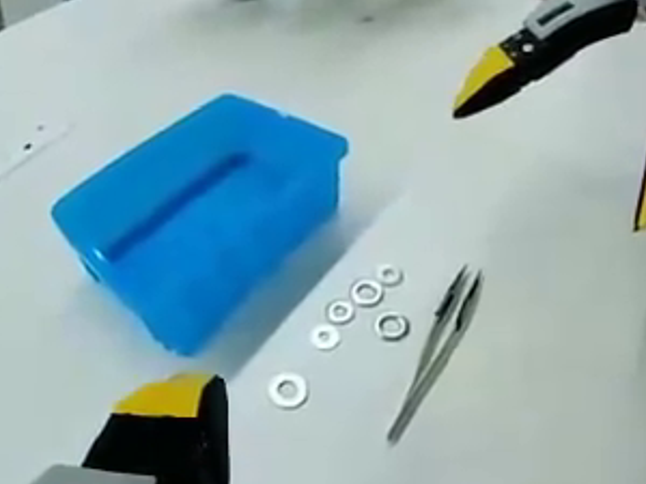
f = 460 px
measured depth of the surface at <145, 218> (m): 0.31
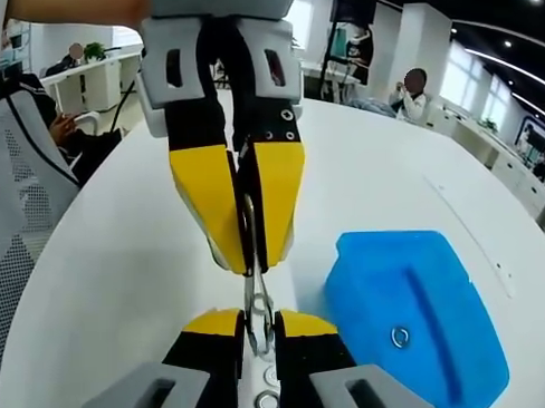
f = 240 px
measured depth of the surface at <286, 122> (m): 0.09
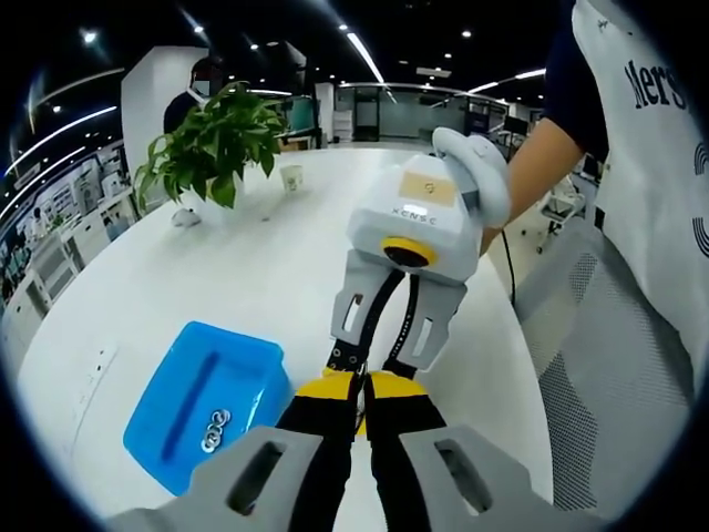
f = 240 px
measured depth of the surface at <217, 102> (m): 0.36
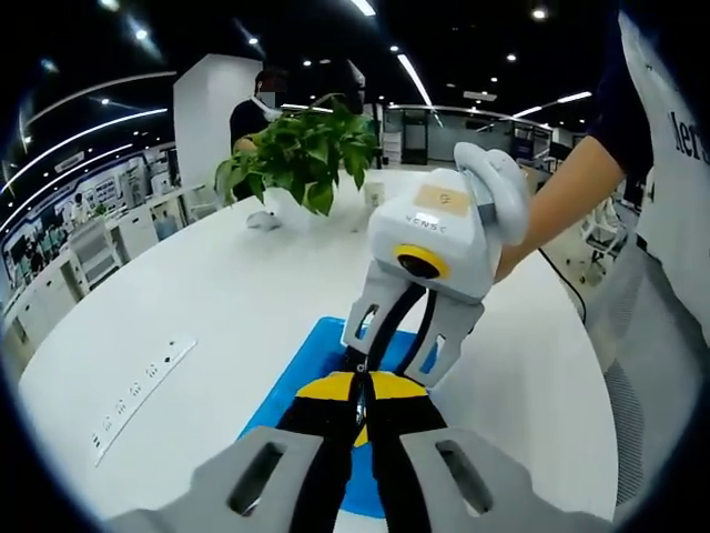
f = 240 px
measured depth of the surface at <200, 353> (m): 0.25
